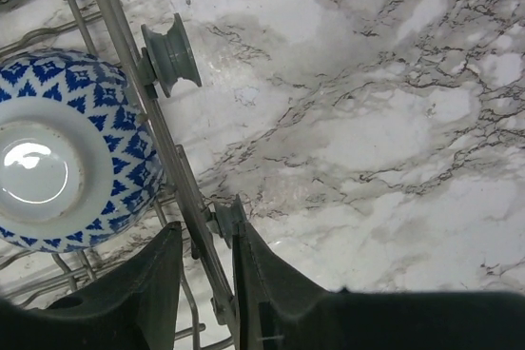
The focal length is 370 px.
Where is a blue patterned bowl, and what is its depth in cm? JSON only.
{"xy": [54, 165], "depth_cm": 16.6}
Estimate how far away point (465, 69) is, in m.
0.247
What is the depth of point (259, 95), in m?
0.236
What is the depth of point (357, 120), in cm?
24.7
